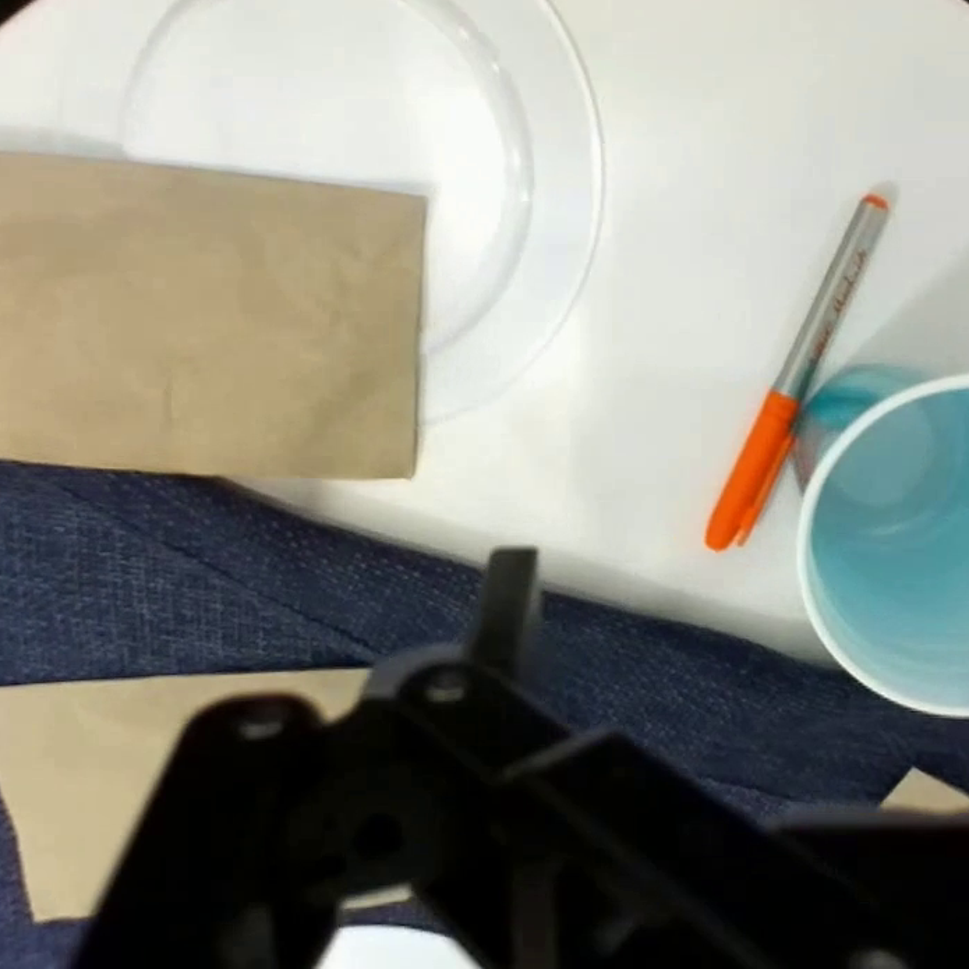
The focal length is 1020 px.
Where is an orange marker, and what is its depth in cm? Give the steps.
Position in the image: (770, 434)
Edge pixels: (720, 549), (879, 196)
Span in the image = √((879 − 720)² + (549 − 196)²) = 387 px
Real span ≈ 14.1 cm
Distance from the camera = focal length × real span ÷ span in the image = 1020 × 14.1 ÷ 387 = 37.2 cm
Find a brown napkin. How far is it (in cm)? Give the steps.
Position in the image: (187, 301)
Edge pixels: (165, 470), (183, 169)
Span in the image = √((183 − 165)² + (470 − 169)²) = 302 px
Real span ≈ 10.7 cm
Distance from the camera = focal length × real span ÷ span in the image = 1020 × 10.7 ÷ 302 = 36.1 cm
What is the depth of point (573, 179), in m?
0.358
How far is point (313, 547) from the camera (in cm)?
37.4
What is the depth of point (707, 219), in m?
0.364
